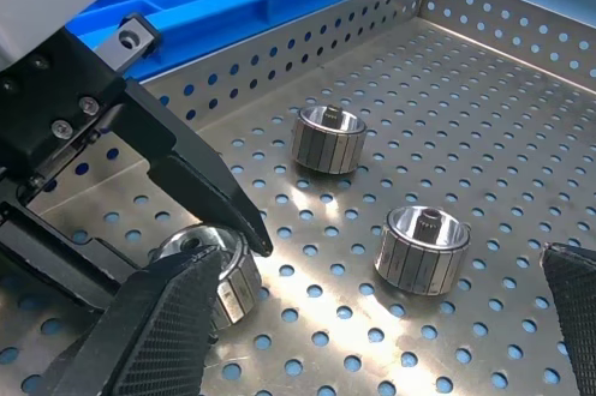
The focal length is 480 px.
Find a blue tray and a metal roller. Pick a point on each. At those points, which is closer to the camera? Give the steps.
Blue tray: pixel (222, 9), depth ≈ 25.9 cm
Metal roller: pixel (421, 255), depth ≈ 18.8 cm
Depths: 18.8 < 25.9
Closer: metal roller
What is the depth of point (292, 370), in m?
0.178
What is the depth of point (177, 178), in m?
0.179
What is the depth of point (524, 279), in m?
0.225
